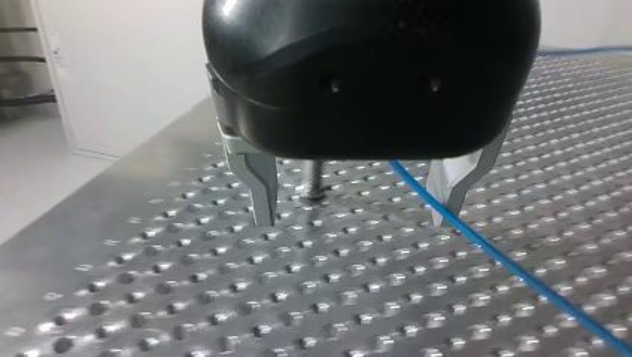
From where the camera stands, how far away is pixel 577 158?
1.130 ft

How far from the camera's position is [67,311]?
195 mm

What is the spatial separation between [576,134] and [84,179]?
1.45 m

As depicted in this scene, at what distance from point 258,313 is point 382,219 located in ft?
0.32

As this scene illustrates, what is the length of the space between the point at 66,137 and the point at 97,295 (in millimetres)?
1721

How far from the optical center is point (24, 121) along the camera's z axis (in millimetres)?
1770

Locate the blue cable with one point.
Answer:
(509, 264)

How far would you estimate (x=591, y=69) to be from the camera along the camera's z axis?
0.55 metres

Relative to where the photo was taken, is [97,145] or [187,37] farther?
[97,145]

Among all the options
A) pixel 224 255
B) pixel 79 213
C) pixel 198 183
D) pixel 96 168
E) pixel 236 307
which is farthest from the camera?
pixel 96 168

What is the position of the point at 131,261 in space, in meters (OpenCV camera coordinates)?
(-0.093, 0.034, 0.223)

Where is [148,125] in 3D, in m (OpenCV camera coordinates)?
(-0.551, -0.214, 1.446)

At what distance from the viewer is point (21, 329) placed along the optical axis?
185mm

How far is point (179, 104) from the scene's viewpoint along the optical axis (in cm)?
136.8

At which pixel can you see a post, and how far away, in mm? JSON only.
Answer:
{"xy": [313, 179], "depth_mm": 272}

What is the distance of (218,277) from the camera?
0.22 m

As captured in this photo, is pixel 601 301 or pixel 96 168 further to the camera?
pixel 96 168

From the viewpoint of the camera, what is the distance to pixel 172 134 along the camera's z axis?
338 mm

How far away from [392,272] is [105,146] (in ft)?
5.06
